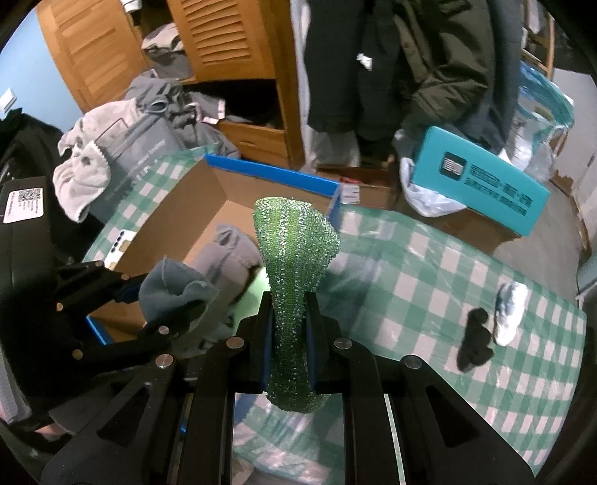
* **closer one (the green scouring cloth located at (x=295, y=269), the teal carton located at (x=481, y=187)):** The green scouring cloth
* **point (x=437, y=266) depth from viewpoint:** 28.6 cm
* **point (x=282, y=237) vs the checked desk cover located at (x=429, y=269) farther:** The checked desk cover located at (x=429, y=269)
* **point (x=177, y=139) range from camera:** 56.7 cm
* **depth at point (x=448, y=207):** 39.7 cm
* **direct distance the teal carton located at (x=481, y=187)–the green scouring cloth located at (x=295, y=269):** 47.0 cm
